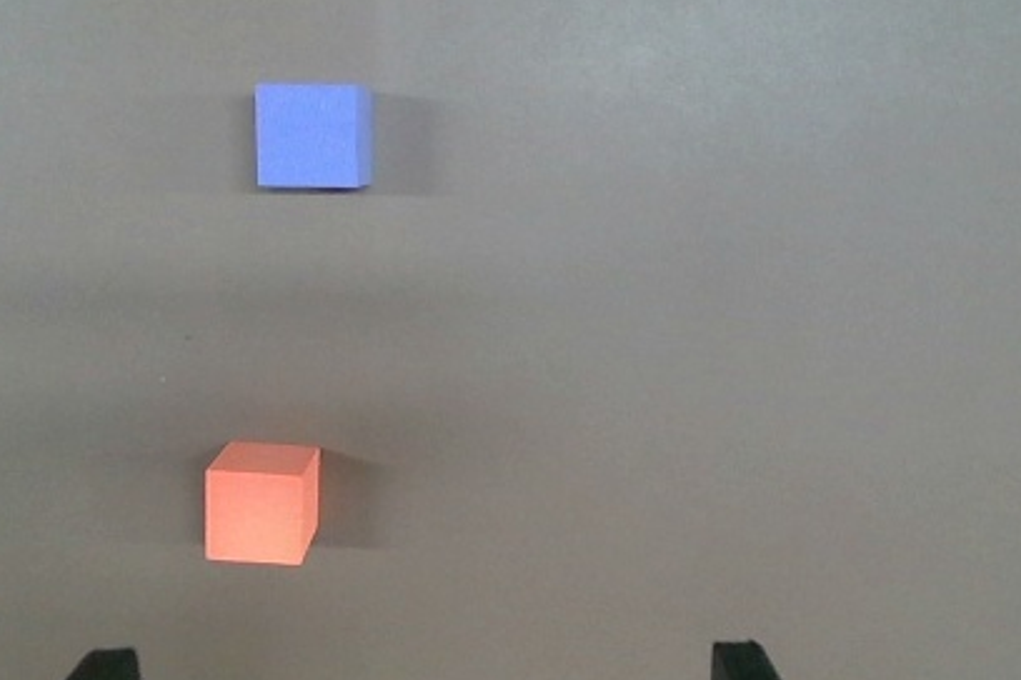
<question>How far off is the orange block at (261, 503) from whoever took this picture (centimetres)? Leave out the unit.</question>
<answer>61.3</answer>
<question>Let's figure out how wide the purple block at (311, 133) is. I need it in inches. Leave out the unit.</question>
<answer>2.7</answer>
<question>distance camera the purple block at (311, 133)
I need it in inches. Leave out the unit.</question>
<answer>22.4</answer>
